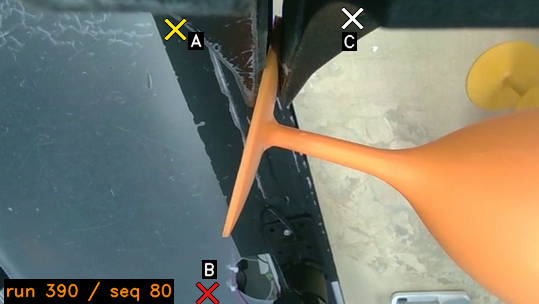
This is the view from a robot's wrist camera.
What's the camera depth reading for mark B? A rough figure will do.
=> 613 mm
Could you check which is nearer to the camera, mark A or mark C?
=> Mark C
